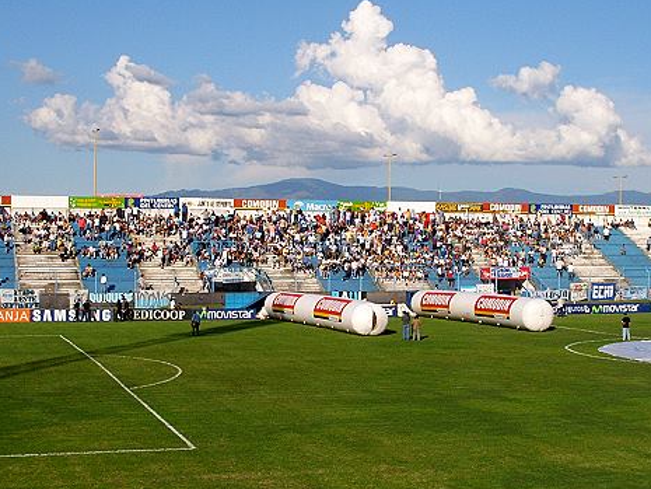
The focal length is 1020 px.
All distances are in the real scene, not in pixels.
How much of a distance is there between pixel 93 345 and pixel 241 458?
29.3 metres

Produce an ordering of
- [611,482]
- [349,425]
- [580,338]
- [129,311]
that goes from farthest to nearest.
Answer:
1. [129,311]
2. [580,338]
3. [349,425]
4. [611,482]

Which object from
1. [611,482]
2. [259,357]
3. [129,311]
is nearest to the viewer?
[611,482]

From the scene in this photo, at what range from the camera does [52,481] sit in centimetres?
2321

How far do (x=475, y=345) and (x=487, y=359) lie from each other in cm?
629

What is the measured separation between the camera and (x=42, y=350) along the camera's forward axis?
1979 inches

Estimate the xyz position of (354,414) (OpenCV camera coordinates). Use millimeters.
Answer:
(934, 5374, 32359)

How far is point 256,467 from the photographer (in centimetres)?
2468

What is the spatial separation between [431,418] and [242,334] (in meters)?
29.7

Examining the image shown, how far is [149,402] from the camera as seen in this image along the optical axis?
3436cm

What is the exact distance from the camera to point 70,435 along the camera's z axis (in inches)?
1126

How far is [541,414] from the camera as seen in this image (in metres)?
32.6

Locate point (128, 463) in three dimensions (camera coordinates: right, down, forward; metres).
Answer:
(-4.84, 5.36, 25.13)

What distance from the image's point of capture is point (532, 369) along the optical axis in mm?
44089

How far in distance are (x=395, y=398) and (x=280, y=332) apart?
1022 inches

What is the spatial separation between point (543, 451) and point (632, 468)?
255cm

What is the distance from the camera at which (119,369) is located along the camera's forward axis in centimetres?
4334

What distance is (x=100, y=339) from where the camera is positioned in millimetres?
56304

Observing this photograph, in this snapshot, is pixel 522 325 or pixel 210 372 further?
pixel 522 325

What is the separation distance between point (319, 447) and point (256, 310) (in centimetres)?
4461

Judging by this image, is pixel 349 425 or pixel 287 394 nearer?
pixel 349 425

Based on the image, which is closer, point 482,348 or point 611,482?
point 611,482

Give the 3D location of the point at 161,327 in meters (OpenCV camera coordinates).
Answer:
(-10.41, 5.25, 64.96)
